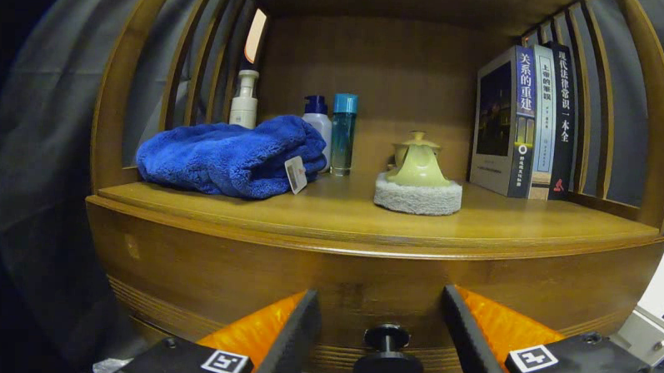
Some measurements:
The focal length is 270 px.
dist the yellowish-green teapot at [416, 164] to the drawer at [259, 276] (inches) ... 6.2
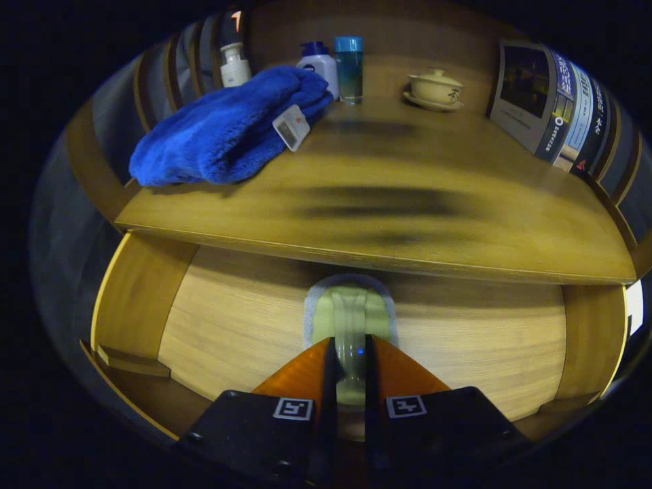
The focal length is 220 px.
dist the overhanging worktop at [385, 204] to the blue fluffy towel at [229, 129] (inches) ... 4.3
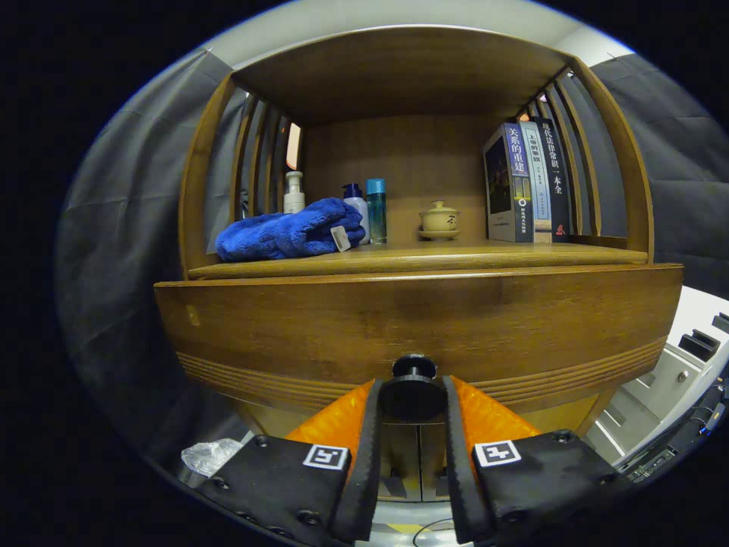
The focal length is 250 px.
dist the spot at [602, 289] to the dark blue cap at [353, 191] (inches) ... 18.6
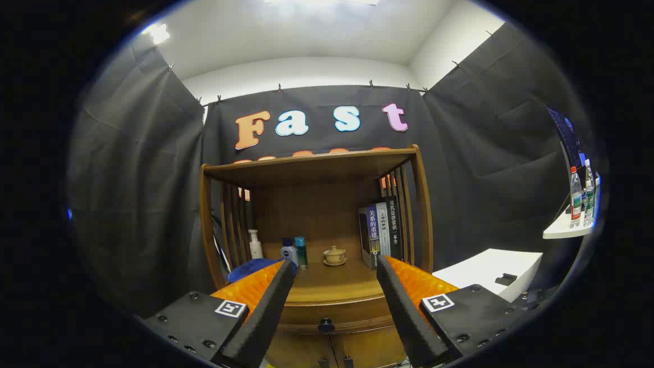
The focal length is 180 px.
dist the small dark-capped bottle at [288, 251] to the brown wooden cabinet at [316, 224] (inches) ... 7.2
